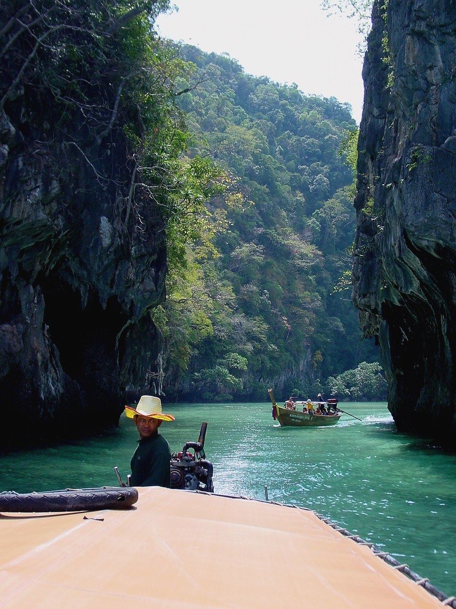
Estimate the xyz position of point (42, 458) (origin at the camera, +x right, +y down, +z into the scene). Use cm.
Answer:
(-393, 327, 1198)

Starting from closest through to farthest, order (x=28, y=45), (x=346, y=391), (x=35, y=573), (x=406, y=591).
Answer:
(x=35, y=573) < (x=406, y=591) < (x=28, y=45) < (x=346, y=391)

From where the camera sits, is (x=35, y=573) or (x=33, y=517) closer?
(x=35, y=573)

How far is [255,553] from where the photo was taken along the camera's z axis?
9.77ft

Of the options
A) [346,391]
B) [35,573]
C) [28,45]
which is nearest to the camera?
[35,573]

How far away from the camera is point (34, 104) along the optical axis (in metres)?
12.9

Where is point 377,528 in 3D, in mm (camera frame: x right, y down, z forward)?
(1762, 2637, 6656)

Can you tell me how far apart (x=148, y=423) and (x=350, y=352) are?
54.1 m

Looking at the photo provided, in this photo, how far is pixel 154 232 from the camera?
1717 cm

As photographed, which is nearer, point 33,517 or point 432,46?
point 33,517

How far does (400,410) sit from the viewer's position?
761 inches

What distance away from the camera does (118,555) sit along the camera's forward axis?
8.11 feet

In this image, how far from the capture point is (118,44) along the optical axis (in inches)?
584

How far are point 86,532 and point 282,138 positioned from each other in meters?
72.7

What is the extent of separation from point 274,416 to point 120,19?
47.2 feet

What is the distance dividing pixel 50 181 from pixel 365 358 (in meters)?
47.7

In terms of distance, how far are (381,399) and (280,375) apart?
9.01 metres

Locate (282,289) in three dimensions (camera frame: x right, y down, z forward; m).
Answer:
(5.21, -1.42, 53.56)

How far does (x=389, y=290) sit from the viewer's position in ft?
50.8

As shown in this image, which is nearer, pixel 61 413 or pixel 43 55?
pixel 43 55

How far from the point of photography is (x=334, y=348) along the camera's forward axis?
185 ft

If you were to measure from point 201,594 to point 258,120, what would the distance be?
73012mm

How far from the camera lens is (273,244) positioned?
181ft
